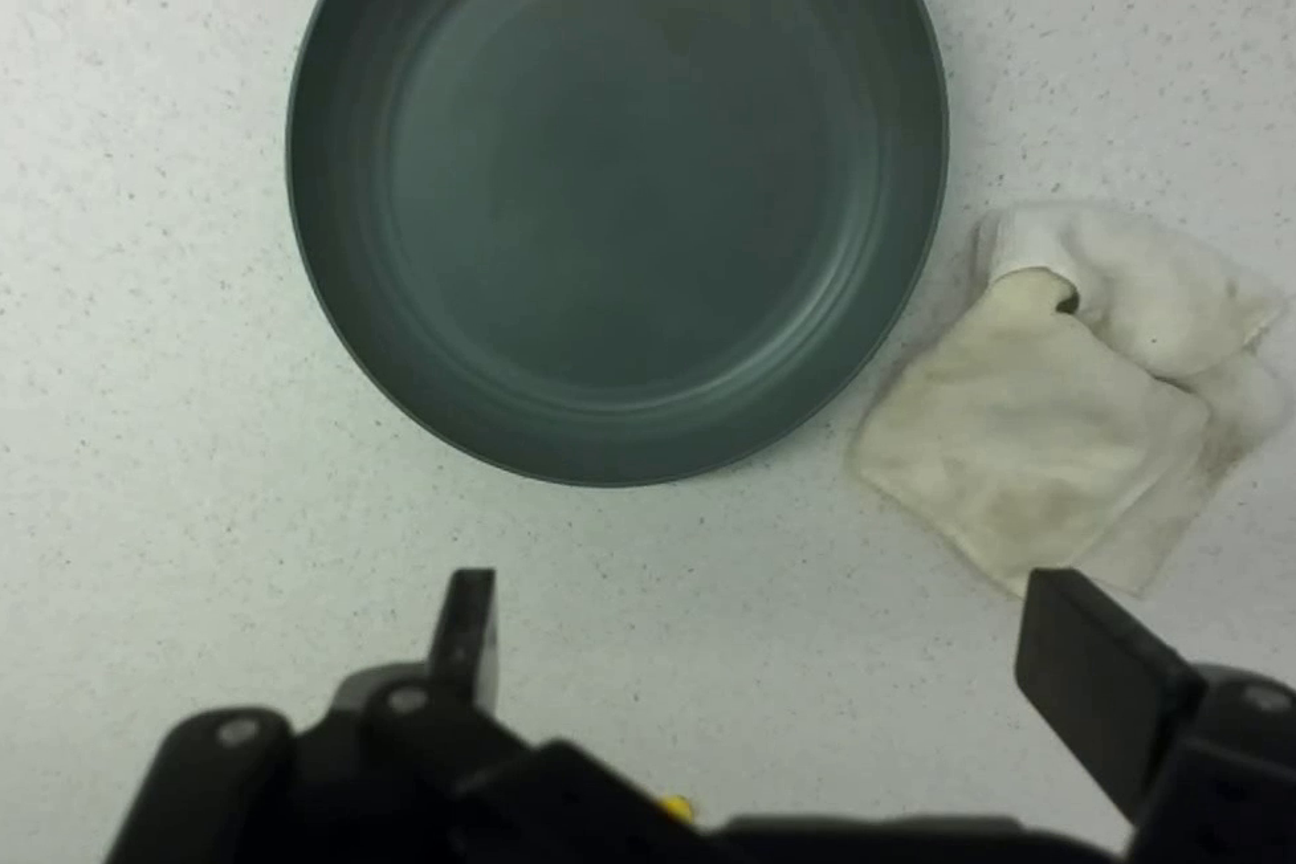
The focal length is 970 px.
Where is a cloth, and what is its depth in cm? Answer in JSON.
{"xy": [1038, 435], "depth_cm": 44.0}
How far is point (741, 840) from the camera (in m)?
0.096
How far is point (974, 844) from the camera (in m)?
0.093
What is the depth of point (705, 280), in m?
0.418
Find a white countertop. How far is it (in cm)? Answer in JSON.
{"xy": [44, 327], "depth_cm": 43.4}
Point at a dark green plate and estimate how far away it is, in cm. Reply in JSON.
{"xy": [628, 210], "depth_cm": 40.6}
